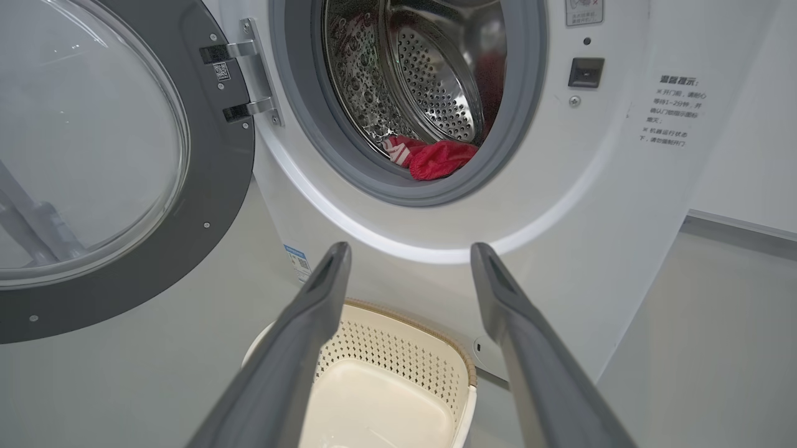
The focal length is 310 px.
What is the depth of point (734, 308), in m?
0.563
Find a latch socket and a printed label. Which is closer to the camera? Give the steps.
Latch socket: at (584, 72), depth ≈ 22.1 cm
Printed label: at (675, 108), depth ≈ 19.1 cm
Comparison: 19.1 < 22.1
Answer: printed label
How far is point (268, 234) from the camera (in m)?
0.905
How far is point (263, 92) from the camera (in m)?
0.417
